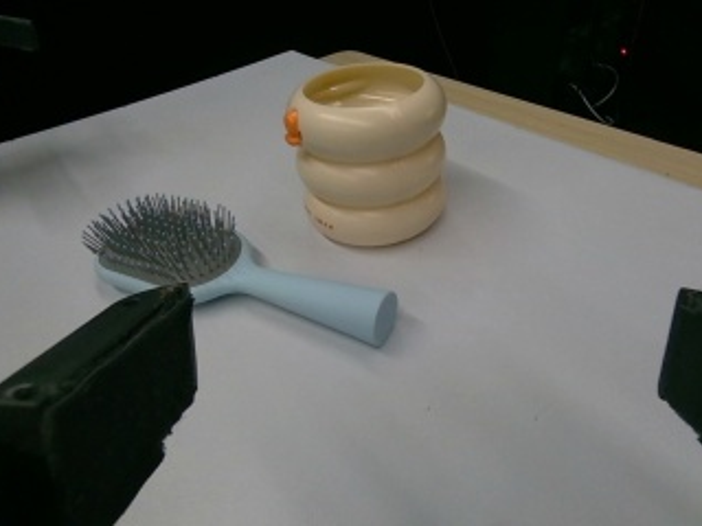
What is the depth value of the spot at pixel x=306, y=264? Estimated at 33.0 centimetres.
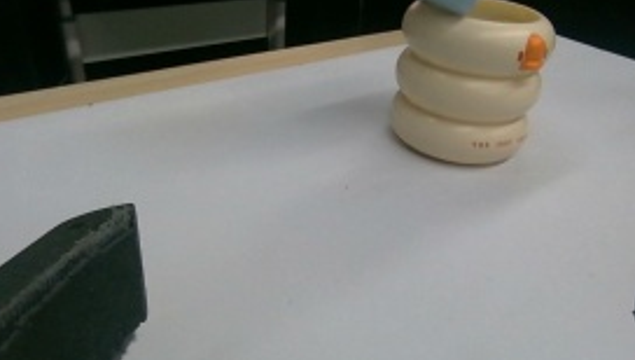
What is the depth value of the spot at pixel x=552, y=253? Estimated at 27.9 centimetres.
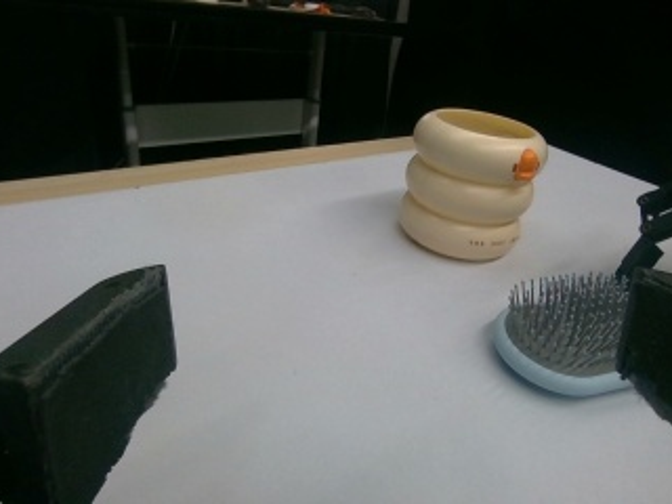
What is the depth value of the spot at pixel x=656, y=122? Estimated at 115.4 centimetres.
